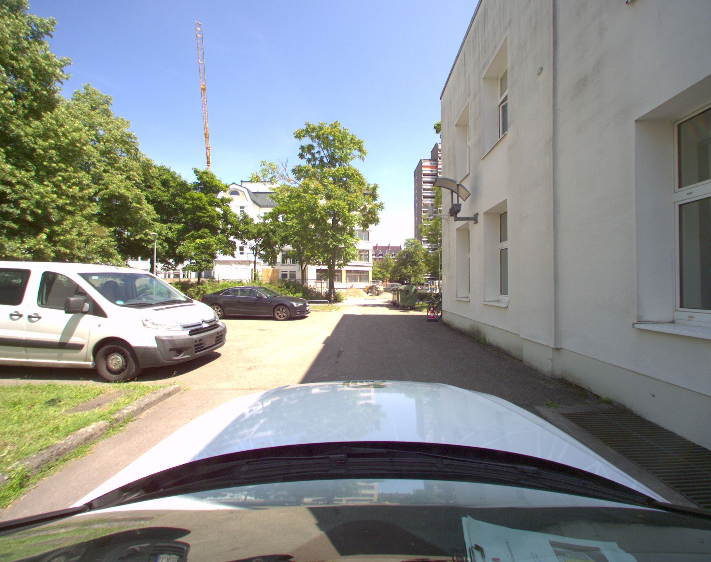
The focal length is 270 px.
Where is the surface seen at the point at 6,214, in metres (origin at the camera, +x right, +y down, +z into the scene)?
(-12.51, -2.27, 9.42)

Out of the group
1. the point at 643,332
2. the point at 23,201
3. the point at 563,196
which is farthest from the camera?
the point at 23,201

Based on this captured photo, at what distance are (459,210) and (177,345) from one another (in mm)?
6847

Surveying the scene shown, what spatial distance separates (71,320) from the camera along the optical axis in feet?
13.7

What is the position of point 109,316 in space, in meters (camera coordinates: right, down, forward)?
(-3.92, 0.58, 4.16)

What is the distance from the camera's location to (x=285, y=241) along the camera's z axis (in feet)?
70.9

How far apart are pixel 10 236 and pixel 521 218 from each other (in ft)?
51.6

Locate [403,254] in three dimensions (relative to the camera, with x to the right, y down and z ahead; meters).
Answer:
(10.24, -5.84, 63.60)

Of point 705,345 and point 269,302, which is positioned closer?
point 705,345

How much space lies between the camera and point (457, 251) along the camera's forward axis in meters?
8.81

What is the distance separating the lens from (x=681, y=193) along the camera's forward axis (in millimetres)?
2875

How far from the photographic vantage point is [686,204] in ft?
9.64

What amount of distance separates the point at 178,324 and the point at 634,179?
665cm

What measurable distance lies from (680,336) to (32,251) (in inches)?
651

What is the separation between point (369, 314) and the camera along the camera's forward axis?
1263 centimetres

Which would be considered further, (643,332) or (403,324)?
(403,324)

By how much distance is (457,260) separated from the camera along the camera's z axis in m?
8.81

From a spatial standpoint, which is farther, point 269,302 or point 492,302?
point 269,302

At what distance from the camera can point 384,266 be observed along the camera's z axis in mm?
72602

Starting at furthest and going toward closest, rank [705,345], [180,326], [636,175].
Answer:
1. [180,326]
2. [636,175]
3. [705,345]

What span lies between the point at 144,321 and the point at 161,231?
17.6m

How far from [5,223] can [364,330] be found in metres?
12.6

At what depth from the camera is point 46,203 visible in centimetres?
948
